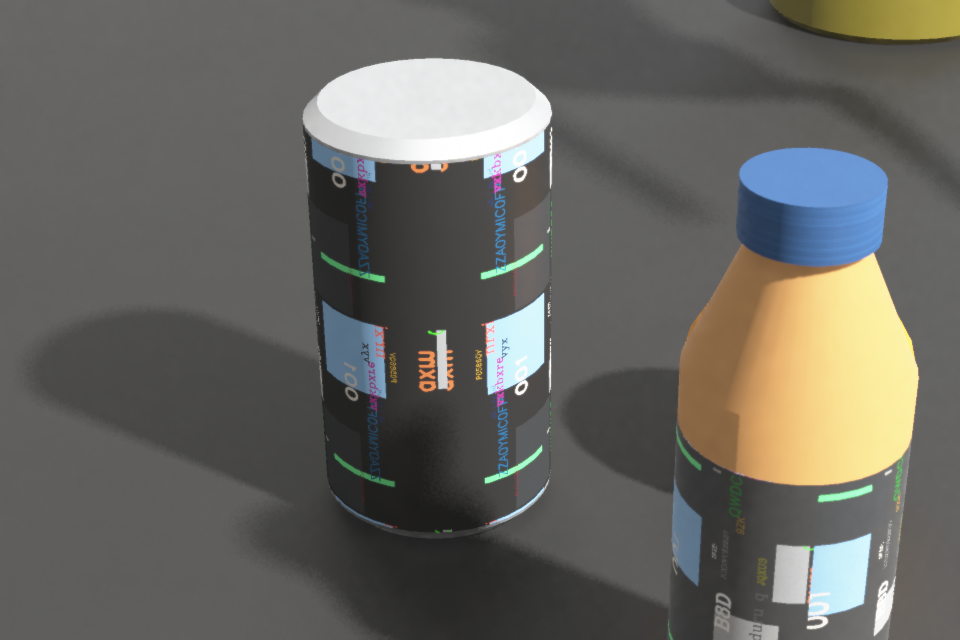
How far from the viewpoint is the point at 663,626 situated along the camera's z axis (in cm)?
46.5

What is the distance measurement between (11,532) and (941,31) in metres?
0.527

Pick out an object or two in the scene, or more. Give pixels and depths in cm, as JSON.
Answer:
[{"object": "bottle", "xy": [794, 417], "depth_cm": 36.1}]

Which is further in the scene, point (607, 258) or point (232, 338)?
point (607, 258)

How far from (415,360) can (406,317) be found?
0.013 meters

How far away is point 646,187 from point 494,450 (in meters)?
0.247

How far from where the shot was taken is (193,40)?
87.1 centimetres

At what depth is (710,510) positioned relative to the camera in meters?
0.382

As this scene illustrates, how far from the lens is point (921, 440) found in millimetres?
542

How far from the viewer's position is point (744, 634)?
0.390m

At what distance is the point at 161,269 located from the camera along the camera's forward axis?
652 mm

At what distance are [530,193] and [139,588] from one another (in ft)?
0.498

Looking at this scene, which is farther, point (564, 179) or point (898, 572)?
point (564, 179)

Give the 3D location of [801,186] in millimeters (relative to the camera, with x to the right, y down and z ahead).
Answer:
(65, -27, 358)

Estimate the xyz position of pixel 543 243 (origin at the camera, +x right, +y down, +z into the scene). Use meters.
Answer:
(0.017, -0.021, 0.475)

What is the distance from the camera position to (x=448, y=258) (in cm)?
45.5

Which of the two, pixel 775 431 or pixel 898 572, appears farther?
pixel 898 572

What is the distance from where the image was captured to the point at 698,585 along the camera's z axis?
0.394 metres
